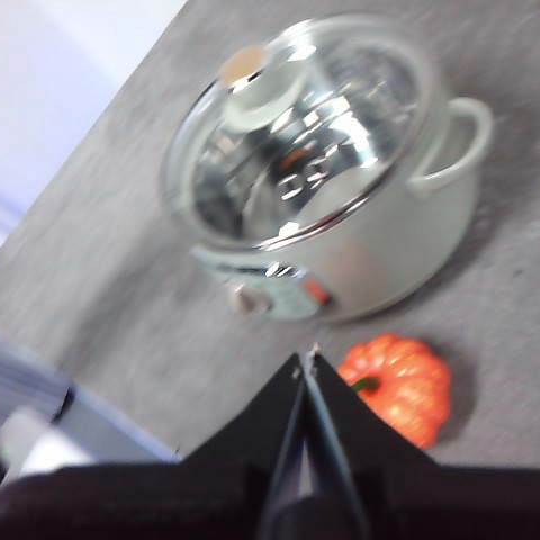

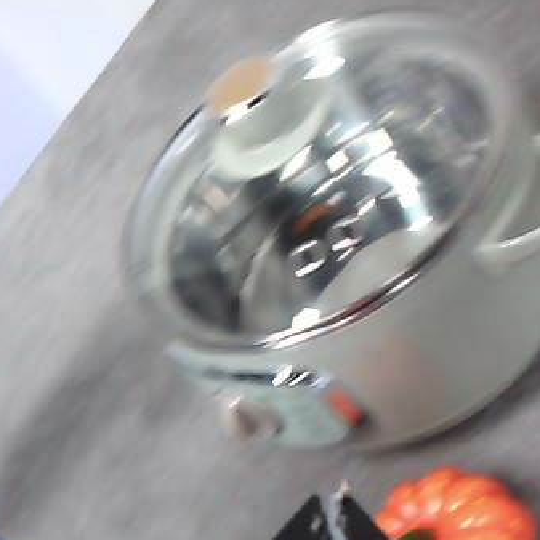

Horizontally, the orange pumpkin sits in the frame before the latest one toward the right.
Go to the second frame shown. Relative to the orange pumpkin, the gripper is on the left.
